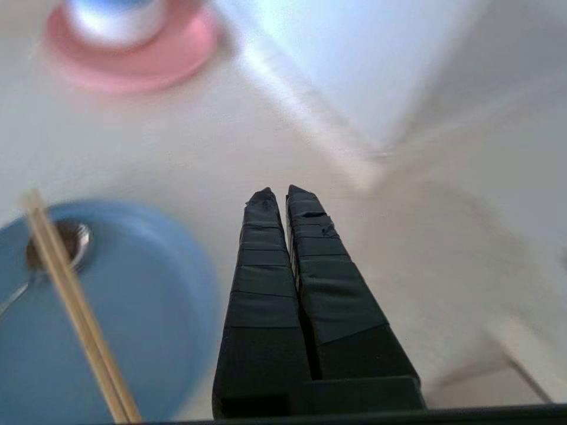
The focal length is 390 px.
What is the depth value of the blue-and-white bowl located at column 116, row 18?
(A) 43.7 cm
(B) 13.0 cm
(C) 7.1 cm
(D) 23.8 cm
A
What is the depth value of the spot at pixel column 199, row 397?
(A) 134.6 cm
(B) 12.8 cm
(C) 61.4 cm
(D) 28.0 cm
D
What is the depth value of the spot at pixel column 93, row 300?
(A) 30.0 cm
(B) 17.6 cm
A
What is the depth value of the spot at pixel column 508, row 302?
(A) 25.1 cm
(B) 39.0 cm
B
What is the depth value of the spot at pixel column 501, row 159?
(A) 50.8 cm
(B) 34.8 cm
A
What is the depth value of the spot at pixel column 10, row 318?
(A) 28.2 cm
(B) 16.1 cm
A
